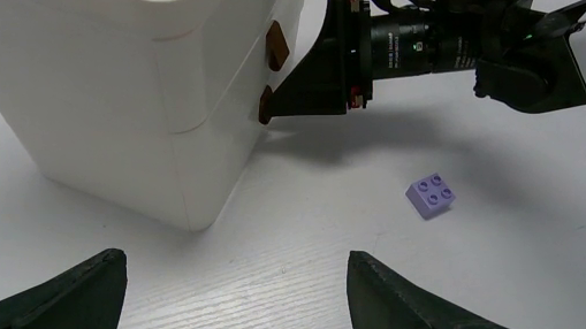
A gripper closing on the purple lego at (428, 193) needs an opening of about 1.5 inches.
